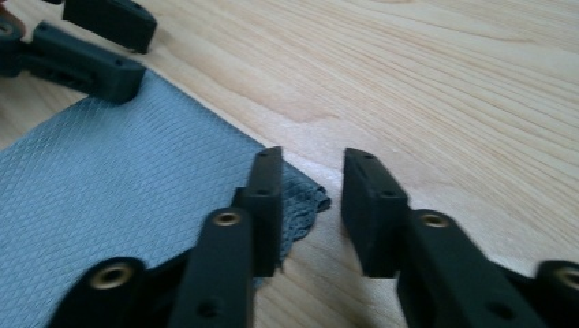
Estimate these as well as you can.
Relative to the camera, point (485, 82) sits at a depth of 13cm.
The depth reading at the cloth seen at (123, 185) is 11cm.
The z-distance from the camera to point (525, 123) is 12cm.
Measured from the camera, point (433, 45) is 15cm away.
